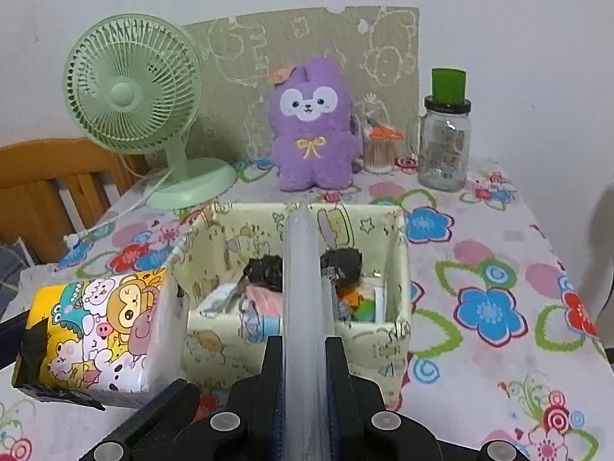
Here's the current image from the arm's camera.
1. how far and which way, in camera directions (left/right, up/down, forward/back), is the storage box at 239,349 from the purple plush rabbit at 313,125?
left: 6.0 centimeters / down: 26.3 centimeters / back: 29.7 centimeters
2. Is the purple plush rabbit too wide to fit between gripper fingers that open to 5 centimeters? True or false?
true
